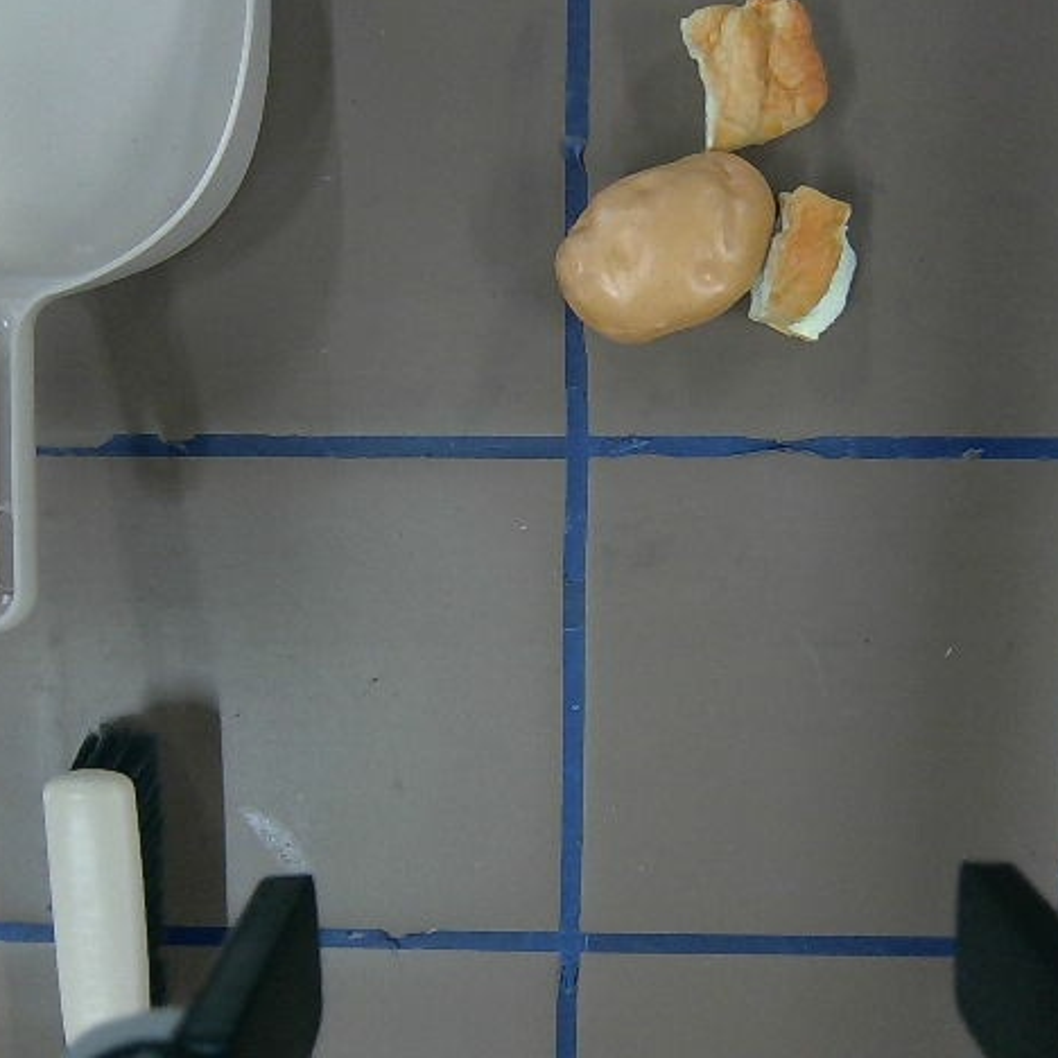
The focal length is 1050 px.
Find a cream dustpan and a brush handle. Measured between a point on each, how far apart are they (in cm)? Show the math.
Cream dustpan: at (37, 132), depth ≈ 46.3 cm
Brush handle: at (91, 830), depth ≈ 44.6 cm
Difference across the image ≈ 30.5 cm
Depth difference = 46.3 - 44.6 = 1.7 cm
Straight-line distance = sqrt(difference across the image^2 + depth difference^2) = sqrt(30.5^2 + 1.7^2) = 30.5 cm
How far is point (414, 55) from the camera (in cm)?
45.6
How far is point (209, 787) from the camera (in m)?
0.501
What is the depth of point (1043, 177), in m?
0.457
